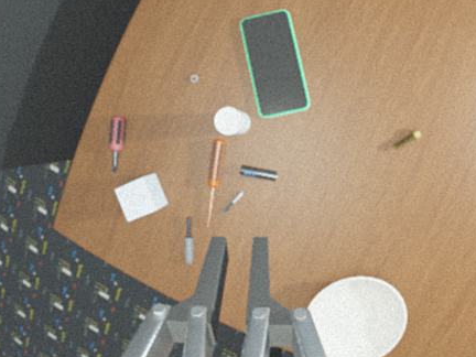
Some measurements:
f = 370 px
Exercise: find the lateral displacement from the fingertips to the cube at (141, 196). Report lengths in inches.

left 6.7 inches

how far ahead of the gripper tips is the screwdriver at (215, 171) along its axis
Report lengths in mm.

around 298 millimetres

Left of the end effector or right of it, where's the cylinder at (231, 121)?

left

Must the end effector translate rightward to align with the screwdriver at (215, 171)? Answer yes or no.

no

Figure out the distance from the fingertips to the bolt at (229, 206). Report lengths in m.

around 0.345 metres

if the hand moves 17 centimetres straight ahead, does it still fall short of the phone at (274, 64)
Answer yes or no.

yes

